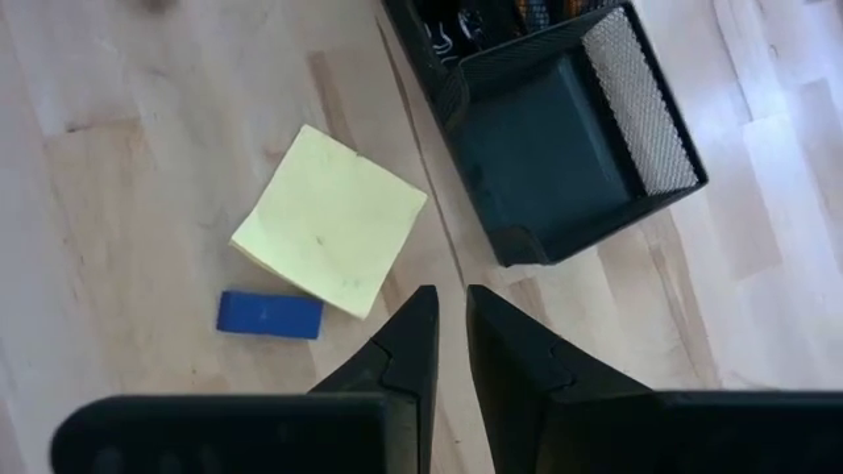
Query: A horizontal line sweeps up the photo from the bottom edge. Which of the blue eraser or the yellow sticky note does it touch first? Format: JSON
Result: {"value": "the blue eraser"}
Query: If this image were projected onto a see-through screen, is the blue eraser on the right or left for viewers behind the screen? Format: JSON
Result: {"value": "right"}
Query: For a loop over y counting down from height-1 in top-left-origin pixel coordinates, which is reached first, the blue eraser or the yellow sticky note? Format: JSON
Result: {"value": "the blue eraser"}
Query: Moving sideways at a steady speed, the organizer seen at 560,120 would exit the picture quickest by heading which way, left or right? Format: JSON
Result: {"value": "right"}
